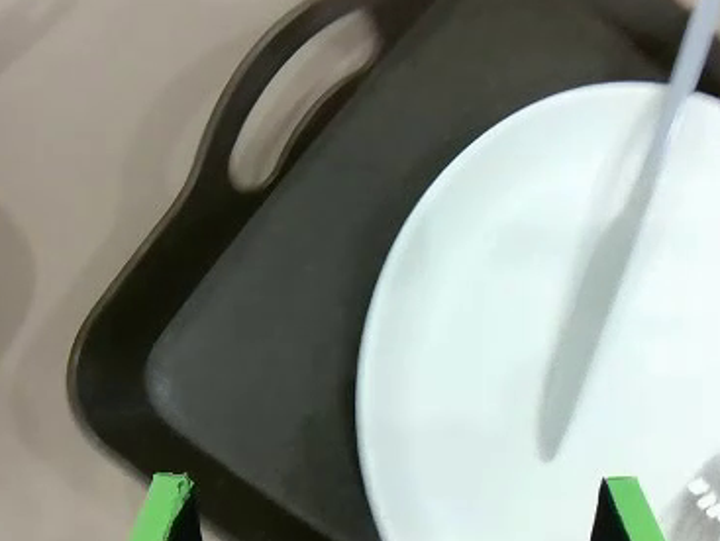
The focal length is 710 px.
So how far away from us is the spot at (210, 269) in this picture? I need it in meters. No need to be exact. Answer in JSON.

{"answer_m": 0.26}

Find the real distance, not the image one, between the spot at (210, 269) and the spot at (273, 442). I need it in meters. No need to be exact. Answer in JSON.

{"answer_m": 0.07}

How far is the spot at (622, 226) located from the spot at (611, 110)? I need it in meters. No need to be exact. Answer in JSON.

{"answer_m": 0.05}

